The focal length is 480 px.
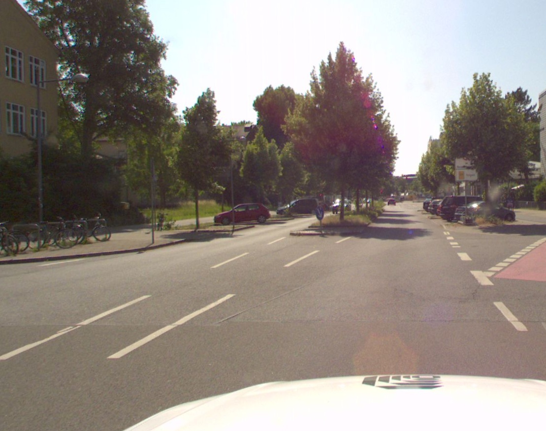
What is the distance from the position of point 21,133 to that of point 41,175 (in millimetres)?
7970

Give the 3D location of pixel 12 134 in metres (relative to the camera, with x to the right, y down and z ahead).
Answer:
(-16.10, -5.31, 36.34)

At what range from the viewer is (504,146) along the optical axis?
72.3ft

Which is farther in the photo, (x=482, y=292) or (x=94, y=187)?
(x=94, y=187)

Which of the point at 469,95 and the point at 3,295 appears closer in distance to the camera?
the point at 3,295

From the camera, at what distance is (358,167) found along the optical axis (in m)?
24.8

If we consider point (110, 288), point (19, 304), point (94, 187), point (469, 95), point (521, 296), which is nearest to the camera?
point (521, 296)

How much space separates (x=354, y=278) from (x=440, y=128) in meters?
17.7

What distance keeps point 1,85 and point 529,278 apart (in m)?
35.9

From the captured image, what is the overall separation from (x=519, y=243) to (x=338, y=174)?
1300 centimetres

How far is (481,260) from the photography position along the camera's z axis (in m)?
10.4

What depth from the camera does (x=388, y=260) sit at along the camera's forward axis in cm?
1106

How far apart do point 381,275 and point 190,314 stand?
388 cm

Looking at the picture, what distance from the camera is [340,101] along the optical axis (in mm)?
24812

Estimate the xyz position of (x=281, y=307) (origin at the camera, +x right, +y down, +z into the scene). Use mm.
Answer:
(196, 1272, 6966)

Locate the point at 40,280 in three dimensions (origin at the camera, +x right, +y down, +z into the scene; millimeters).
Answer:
(-4404, 1268, 11199)

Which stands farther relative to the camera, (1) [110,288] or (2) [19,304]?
(1) [110,288]

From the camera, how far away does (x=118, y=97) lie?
38.6 m

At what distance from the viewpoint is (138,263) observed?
13.5 metres

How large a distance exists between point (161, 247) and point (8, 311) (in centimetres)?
1123

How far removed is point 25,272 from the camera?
13.0 m

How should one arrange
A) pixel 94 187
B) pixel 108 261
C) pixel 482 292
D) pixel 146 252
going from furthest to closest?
pixel 94 187 > pixel 146 252 > pixel 108 261 > pixel 482 292

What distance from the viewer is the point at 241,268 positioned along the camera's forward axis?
10761mm
